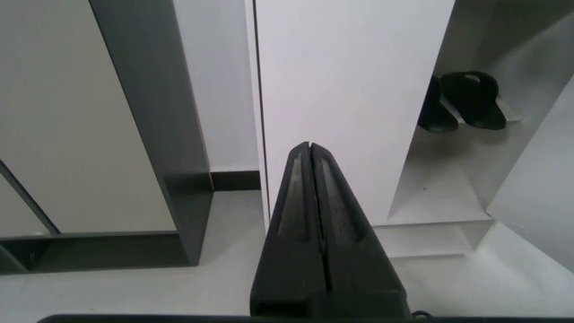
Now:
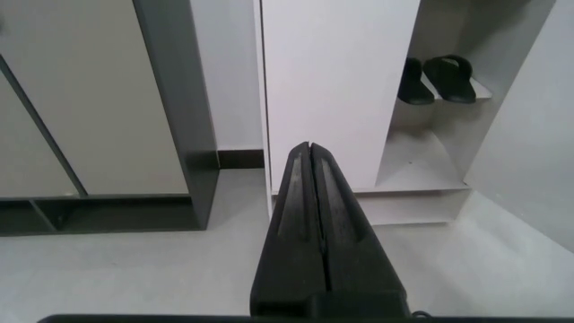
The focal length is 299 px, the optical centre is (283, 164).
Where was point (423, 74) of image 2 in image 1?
[442, 94]
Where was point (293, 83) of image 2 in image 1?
[296, 111]
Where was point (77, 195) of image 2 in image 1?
[48, 234]
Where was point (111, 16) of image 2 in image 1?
[72, 36]
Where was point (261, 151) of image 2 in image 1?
[257, 171]
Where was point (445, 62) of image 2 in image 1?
[467, 78]
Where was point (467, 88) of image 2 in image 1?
[494, 110]
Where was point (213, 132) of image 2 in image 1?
[204, 151]
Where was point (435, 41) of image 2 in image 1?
[452, 54]
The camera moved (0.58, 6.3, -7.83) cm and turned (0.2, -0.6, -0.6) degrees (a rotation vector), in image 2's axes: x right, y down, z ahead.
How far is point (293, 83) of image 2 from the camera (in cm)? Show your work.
Match in image 1: (296, 111)
Lens distortion: small
Corrected for the turn = (296, 111) rotated by (-0.2, 0.6, 0.6) degrees = (300, 112)
Parallax in y = 112 - 83 = 29 px
Pixels from centre = 112 - 164 = -52 px
Depth = (focal length · move down - pixels from centre · move ahead) / parallax = (299 · 6.3 - (-52) · (-7.83)) / 29 = (1883.7 - 407.16) / 29 = 1476.54 / 29 = 50.9 cm
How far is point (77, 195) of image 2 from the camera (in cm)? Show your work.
Match in image 1: (48, 234)
Lens distortion: small
Corrected for the turn = (48, 234) rotated by (-0.2, 0.6, 0.6) degrees = (52, 232)
Parallax in y = 232 - 195 = 37 px
Pixels from centre = 232 - 164 = 68 px
Depth = (focal length · move down - pixels from centre · move ahead) / parallax = (299 · 6.3 - 68 · (-7.83)) / 37 = (1883.7 - (-532.44)) / 37 = 2416.14 / 37 = 65.3 cm
